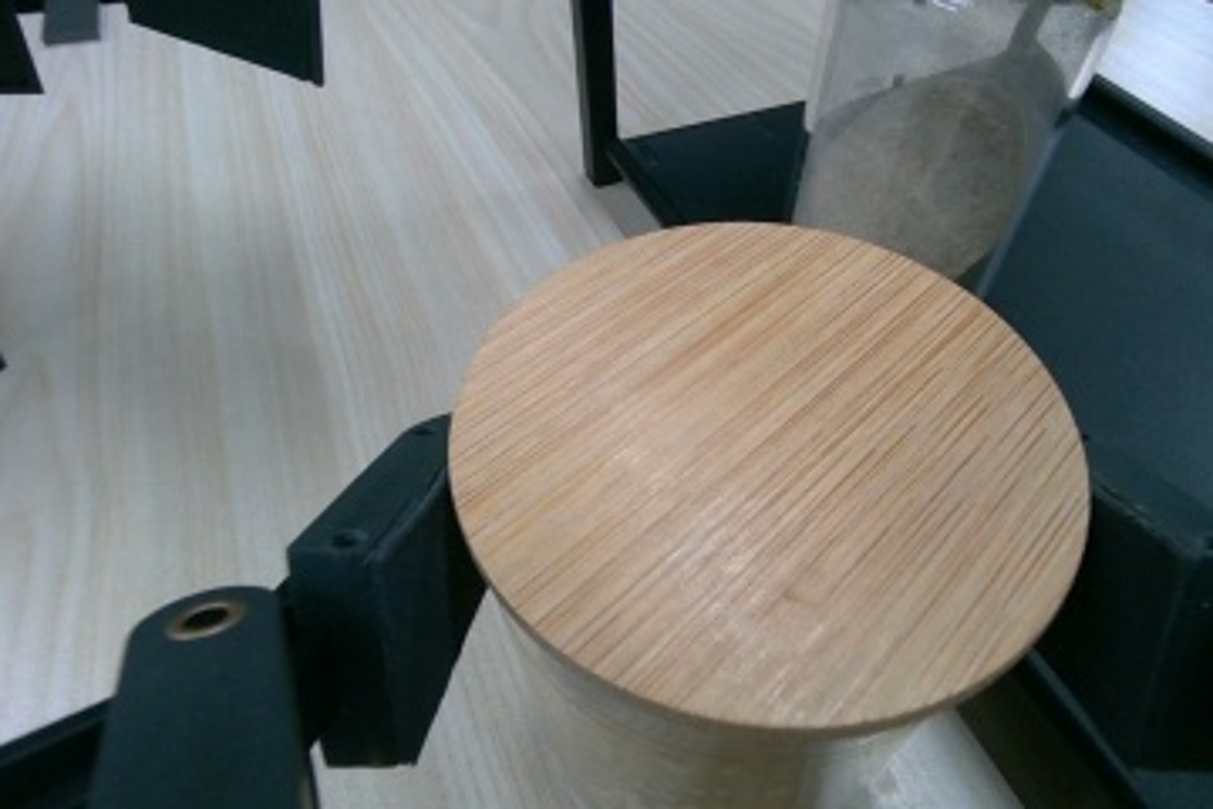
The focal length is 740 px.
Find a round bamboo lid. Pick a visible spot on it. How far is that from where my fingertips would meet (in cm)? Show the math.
Where the fingertips would meet: pixel (730, 447), depth: about 11.2 cm
Round bamboo lid: pixel (769, 470), depth: about 7.3 cm
Ahead = object depth - fingertip depth = 7.3 - 11.2 = -3.9 cm
Right of the fingertips: about 0.1 cm
Down from the fingertips: about 0.0 cm
Total distance = sqrt(ahead^2 + right^2 + down^2) = sqrt((-3.9)^2 + 0.1^2 + 0.0^2) = 3.9 cm
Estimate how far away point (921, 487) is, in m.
0.07
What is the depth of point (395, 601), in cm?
6.8
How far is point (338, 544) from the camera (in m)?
0.07
